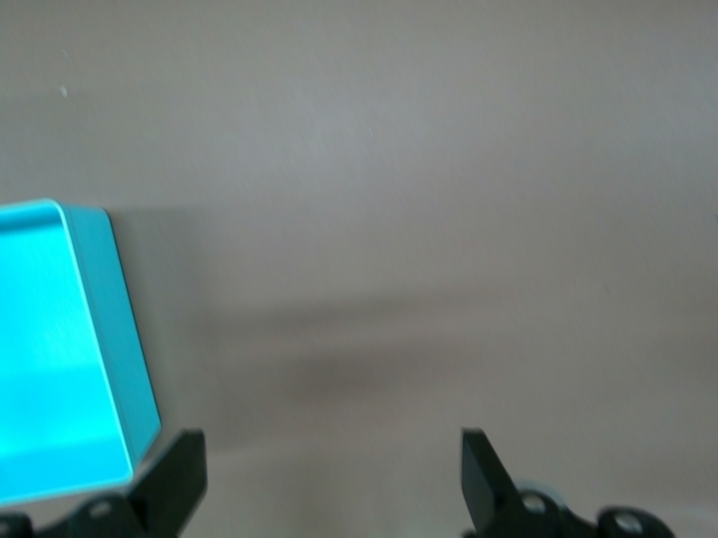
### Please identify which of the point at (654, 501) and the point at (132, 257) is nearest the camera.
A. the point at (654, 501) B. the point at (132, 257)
B

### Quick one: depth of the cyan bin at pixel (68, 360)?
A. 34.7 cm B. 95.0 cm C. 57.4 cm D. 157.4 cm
C

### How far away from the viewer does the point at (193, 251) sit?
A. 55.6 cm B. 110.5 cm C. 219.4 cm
A

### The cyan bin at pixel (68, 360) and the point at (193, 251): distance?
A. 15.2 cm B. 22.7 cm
B

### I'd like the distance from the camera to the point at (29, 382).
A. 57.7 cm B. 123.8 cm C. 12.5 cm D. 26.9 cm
A

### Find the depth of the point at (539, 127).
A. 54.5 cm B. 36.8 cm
A

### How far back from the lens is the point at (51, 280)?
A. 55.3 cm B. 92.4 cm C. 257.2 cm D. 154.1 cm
A

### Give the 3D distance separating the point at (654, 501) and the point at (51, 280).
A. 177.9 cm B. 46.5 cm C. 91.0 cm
C

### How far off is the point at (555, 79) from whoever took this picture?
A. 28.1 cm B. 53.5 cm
B

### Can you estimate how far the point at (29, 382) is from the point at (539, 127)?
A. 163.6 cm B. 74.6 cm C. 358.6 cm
B

